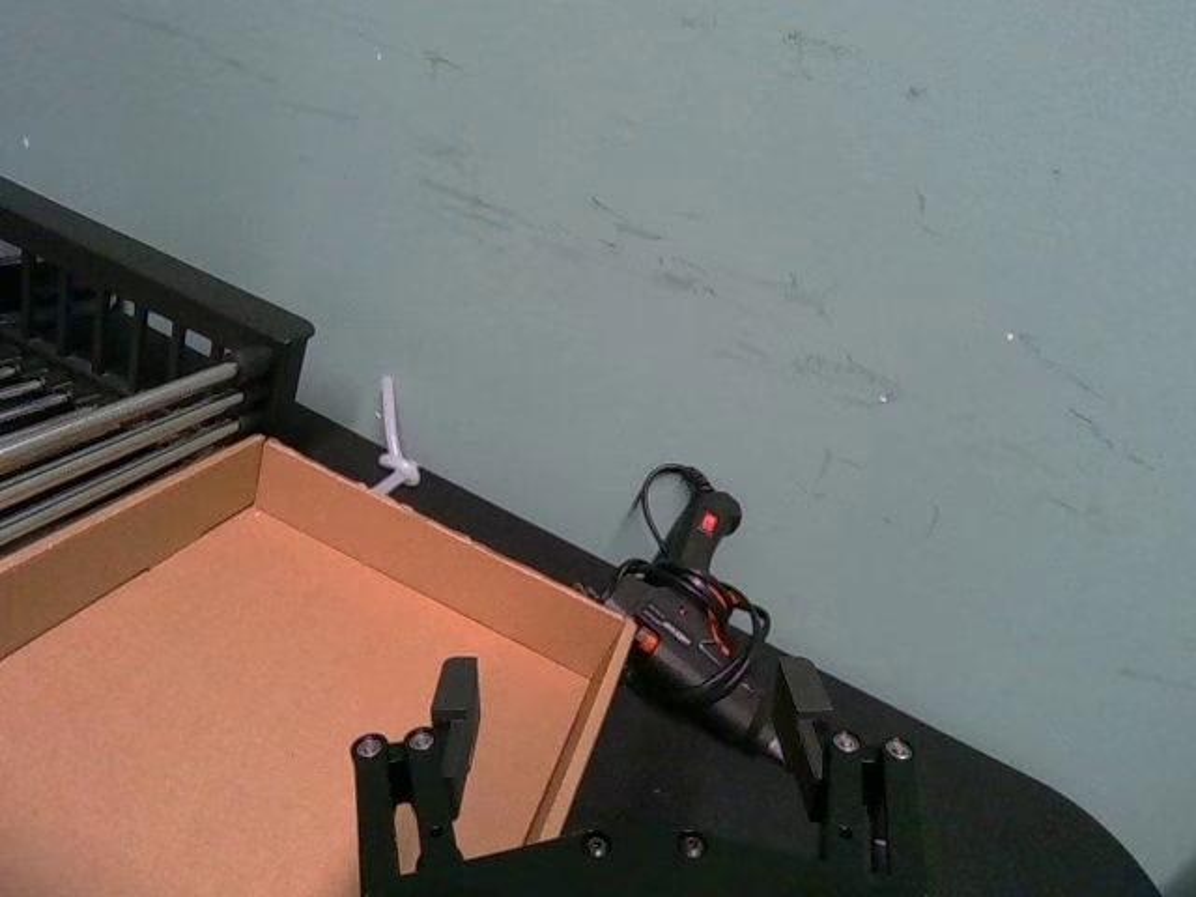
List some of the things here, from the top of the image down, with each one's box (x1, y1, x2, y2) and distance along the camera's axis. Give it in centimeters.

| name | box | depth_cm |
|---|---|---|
| black conveyor rack | [0, 178, 312, 555] | 38.5 |
| cardboard box | [0, 439, 632, 897] | 27.3 |

